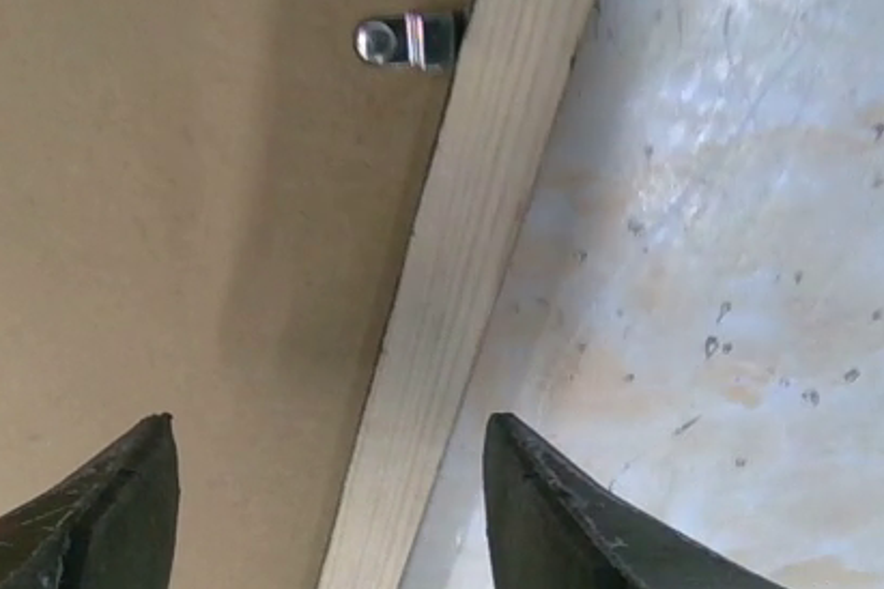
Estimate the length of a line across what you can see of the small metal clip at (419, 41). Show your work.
Actual size: about 1.5 cm
Edges: (356, 38), (456, 43)
Size in pixels = sqrt((456 - 356)^2 + (43 - 38)^2) = 100 px
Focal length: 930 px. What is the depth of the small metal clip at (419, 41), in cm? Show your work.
Distance from the camera = focal length * actual size / size in pixels = 930 * 1.5 / 100 = 13.9 cm
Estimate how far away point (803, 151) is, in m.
0.14
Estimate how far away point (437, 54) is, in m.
0.14
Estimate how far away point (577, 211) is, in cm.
15.6
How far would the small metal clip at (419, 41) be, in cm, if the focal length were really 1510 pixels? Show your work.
Distance from the camera = focal length * actual size / size in pixels = 1510 * 1.5 / 100 = 22.6 cm
